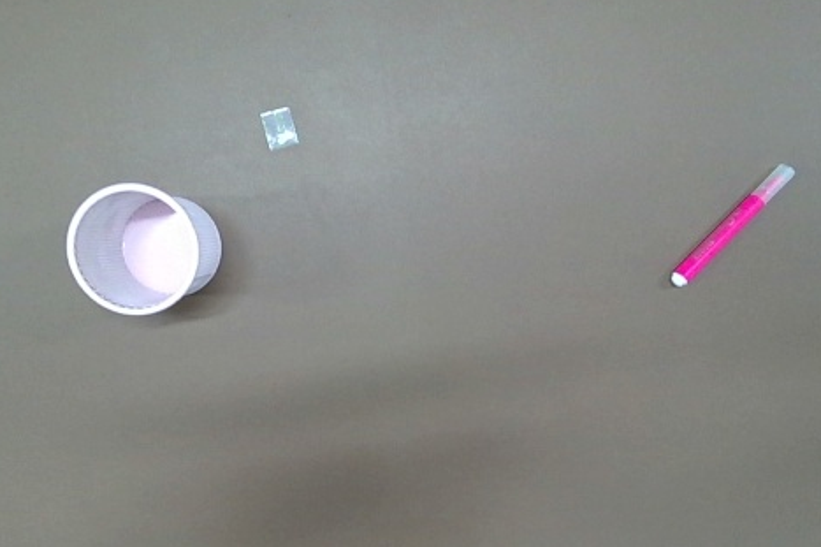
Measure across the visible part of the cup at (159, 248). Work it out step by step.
Physical span ≈ 11.1 cm
Opposite edges: (67, 248), (220, 248)
Span in the image = 220 - 67 = 153 px
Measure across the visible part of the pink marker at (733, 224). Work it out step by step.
Physical span ≈ 13.8 cm
Opposite edges: (674, 284), (791, 167)
Span in the image = sqrt((791 - 674)^2 + (284 - 167)^2) = 165 px
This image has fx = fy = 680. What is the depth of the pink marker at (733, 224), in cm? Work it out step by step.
Distance from the camera = focal length * physical span / span in the image = 680 * 13.8 / 165 = 56.9 cm
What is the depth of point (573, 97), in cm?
55.6
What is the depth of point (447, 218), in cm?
56.8
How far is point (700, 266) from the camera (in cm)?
57.6
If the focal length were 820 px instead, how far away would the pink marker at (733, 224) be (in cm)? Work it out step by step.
Distance from the camera = focal length * physical span / span in the image = 820 * 13.8 / 165 = 68.6 cm
